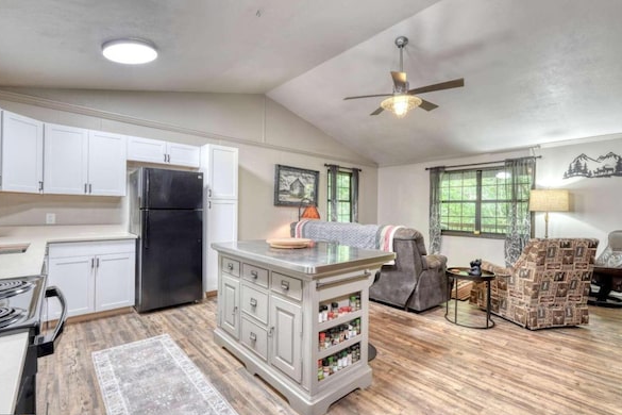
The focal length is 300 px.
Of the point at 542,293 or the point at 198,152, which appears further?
the point at 198,152

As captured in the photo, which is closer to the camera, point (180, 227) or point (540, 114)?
point (180, 227)

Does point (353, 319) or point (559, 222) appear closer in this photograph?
point (353, 319)

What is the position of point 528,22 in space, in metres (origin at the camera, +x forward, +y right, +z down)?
(3.07, 2.17, -1.84)

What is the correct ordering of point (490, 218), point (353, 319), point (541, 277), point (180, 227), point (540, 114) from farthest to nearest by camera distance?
point (490, 218) > point (540, 114) > point (180, 227) > point (541, 277) > point (353, 319)

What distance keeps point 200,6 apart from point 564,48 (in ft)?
12.0

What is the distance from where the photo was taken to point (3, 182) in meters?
2.71

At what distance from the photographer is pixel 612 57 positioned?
325 centimetres

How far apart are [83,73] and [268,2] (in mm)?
2047

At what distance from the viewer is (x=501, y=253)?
5.63 m

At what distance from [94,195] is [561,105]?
239 inches

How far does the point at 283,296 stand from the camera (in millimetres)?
1991

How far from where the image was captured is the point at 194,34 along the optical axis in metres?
2.50

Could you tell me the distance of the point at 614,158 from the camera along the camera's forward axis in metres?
4.58

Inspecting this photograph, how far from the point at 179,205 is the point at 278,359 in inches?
94.6

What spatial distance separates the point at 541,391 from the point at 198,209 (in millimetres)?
3711

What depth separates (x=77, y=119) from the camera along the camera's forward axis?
3.53 m

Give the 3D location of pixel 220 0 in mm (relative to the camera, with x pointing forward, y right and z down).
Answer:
(2123, -632, -1442)

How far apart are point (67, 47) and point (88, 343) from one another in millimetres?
2499

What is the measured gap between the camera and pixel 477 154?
19.5 ft

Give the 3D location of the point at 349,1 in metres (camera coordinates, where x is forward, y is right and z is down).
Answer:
(2.76, 0.34, -1.86)

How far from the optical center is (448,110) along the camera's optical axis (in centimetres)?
478

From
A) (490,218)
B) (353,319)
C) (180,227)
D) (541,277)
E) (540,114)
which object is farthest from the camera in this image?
(490,218)
